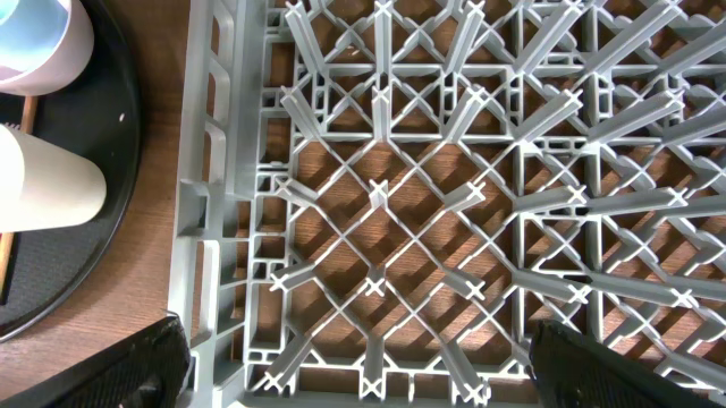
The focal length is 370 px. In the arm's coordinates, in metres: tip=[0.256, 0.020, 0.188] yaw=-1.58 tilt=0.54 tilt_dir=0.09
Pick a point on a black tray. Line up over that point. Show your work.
Black tray: pixel (89, 113)
Where the gripper would land: (374, 278)
Offset right in the picture ≈ -0.249 m
Offset up in the picture ≈ 0.135 m
Picture right, in the arm's axes = (cos(yaw), sin(yaw)) = (cos(-1.58), sin(-1.58)) = (-0.009, -1.000)
Picture up, in the arm's axes = (-sin(yaw), cos(yaw)) = (1.000, -0.009)
Move = offset right × picture right + offset up × picture up = -0.249 × (-0.009, -1.000) + 0.135 × (1.000, -0.009) = (0.137, 0.248) m
New position = tip + move = (0.256, 0.020) + (0.137, 0.248) = (0.393, 0.268) m
Distance to move = √(0.137² + 0.248²) = 0.283 m
Lined up to begin with (within 0.02 m)? 0.283 ≥ 0.02, so no
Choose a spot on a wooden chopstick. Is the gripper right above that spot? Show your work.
Wooden chopstick: pixel (31, 100)
Where the gripper would land: (374, 278)
Offset right in the picture ≈ -0.299 m
Offset up in the picture ≈ 0.145 m
Picture right, in the arm's axes = (cos(yaw), sin(yaw)) = (cos(-1.58), sin(-1.58)) = (-0.009, -1.000)
Picture up, in the arm's axes = (-sin(yaw), cos(yaw)) = (1.000, -0.009)
Move = offset right × picture right + offset up × picture up = -0.299 × (-0.009, -1.000) + 0.145 × (1.000, -0.009) = (0.148, 0.298) m
New position = tip + move = (0.256, 0.020) + (0.148, 0.298) = (0.404, 0.318) m
Distance to move = √(0.148² + 0.298²) = 0.333 m
Lined up (within 0.02 m)? 0.333 ≥ 0.02, so no
